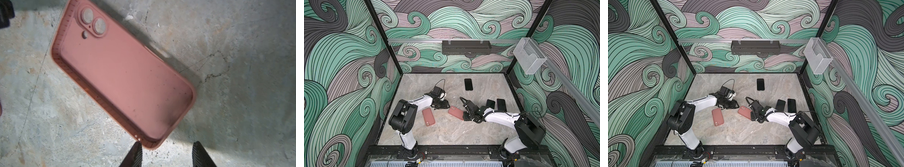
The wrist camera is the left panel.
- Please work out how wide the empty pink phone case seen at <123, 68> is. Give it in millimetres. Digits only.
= 75
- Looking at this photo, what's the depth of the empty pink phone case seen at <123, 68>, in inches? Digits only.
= 5.0
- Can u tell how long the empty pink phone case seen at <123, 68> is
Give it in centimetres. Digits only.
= 15.3
